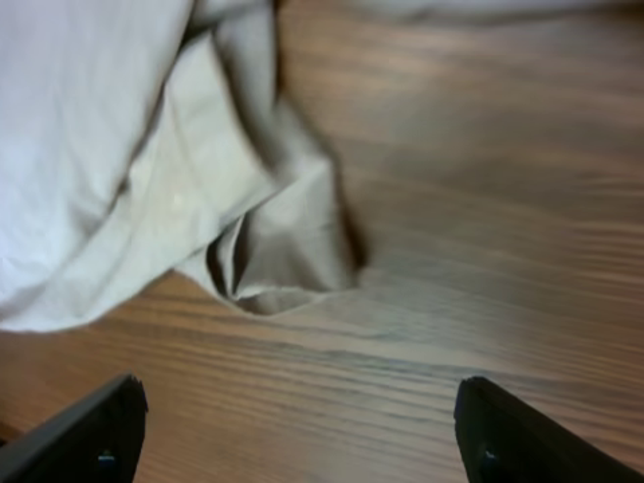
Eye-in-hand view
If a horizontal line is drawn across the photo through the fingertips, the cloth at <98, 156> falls above it.
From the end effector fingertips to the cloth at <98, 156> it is 7.7 inches.
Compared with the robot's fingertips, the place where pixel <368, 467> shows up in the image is lower.
